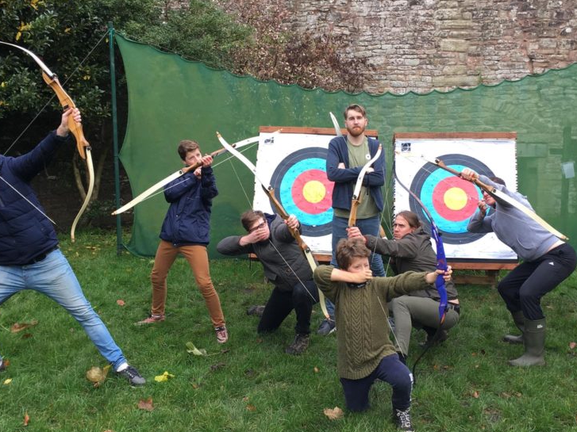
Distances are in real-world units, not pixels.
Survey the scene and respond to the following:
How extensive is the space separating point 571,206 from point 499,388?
3183 millimetres

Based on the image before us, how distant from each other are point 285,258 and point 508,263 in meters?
2.51

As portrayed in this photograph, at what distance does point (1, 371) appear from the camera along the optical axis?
319cm

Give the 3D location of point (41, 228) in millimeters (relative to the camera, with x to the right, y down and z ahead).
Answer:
(-1436, 74, 2961)

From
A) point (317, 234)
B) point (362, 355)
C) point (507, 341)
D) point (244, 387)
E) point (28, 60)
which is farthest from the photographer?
point (28, 60)

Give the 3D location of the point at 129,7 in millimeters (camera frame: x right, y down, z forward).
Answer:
(-2339, -3083, 7437)

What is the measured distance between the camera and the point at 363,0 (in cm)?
957

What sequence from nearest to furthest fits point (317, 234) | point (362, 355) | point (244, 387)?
1. point (362, 355)
2. point (244, 387)
3. point (317, 234)

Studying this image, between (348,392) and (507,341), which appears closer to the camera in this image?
(348,392)

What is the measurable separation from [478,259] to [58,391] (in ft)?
12.4

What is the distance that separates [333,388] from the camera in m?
2.96

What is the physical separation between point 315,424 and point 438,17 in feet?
28.1

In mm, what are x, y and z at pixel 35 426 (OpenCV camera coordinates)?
(-1292, 1075, 2604)

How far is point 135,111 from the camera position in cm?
544

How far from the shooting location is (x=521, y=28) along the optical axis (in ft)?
28.7

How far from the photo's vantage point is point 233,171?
18.1 feet

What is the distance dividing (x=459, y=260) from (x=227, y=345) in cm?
253

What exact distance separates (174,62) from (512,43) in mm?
6439

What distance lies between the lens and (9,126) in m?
7.32

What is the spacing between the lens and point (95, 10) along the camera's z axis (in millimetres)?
7108

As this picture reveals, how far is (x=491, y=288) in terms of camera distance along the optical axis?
4.80m

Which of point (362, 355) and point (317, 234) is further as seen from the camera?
point (317, 234)
